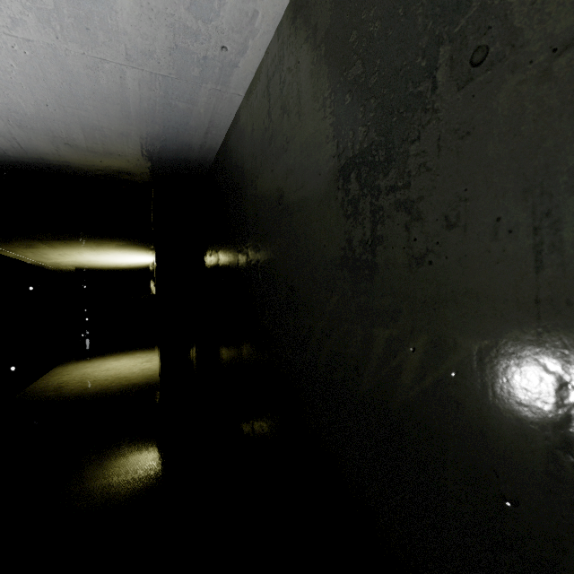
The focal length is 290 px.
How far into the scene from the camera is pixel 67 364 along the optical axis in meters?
10.0

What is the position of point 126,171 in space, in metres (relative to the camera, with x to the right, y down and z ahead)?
(-1.77, -1.28, 3.18)

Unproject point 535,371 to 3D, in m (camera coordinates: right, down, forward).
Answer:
(0.49, 0.17, 0.57)

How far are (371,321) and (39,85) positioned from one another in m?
2.55

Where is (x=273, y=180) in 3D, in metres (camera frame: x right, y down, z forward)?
(-0.07, -0.61, 1.64)

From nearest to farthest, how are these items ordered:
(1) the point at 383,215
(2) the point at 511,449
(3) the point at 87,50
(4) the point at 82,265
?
(2) the point at 511,449 → (1) the point at 383,215 → (3) the point at 87,50 → (4) the point at 82,265

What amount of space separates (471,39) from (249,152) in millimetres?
1540

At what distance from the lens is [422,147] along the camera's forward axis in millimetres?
772

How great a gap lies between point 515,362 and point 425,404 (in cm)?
28

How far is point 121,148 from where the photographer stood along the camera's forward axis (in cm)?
269

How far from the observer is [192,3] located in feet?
4.61

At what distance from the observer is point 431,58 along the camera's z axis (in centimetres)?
74

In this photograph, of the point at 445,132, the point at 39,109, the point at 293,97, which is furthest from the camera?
the point at 39,109

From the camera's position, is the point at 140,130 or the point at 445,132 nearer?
the point at 445,132

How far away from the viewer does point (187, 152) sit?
9.32 feet

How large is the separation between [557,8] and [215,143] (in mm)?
2600

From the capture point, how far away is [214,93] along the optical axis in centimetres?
204

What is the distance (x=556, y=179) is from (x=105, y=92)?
2531 mm

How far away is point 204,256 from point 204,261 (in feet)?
0.22

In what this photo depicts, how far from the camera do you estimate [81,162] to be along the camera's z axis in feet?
9.58

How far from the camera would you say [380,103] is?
900 mm

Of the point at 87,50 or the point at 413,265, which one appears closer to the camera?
the point at 413,265

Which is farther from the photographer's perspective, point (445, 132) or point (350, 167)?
point (350, 167)
